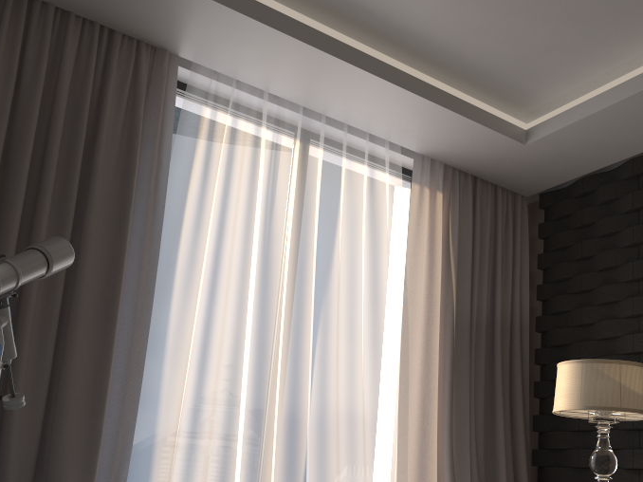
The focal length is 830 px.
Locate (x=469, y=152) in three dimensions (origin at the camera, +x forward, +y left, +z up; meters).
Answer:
(4.71, -0.85, 0.51)

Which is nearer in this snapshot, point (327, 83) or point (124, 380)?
point (124, 380)

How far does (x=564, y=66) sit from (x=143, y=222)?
2128 mm

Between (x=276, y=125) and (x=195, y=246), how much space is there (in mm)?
821

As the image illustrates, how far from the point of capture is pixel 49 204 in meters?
3.47

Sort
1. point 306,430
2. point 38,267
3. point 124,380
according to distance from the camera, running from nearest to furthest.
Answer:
point 38,267 → point 124,380 → point 306,430

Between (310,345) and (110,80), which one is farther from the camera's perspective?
(310,345)

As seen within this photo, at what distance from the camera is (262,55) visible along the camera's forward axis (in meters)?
3.91

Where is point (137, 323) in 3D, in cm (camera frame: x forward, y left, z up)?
(361, 76, -35)

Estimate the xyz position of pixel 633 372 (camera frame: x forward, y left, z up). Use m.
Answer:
(3.54, -1.38, -0.58)

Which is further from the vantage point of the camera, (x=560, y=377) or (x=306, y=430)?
(x=306, y=430)

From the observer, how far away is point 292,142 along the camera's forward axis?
14.2 feet

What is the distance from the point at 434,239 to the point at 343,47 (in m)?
1.35

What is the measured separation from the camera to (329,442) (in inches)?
163

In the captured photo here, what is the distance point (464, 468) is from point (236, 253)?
1.73 meters

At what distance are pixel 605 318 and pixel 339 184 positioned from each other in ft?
5.42

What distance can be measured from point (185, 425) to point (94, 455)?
56cm

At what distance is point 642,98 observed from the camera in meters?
3.86

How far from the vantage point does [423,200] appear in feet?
15.6

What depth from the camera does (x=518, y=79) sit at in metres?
4.21

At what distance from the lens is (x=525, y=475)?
4.68 m

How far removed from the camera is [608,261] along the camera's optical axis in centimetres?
452

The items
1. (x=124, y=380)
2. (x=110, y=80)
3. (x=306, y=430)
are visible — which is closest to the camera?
(x=124, y=380)
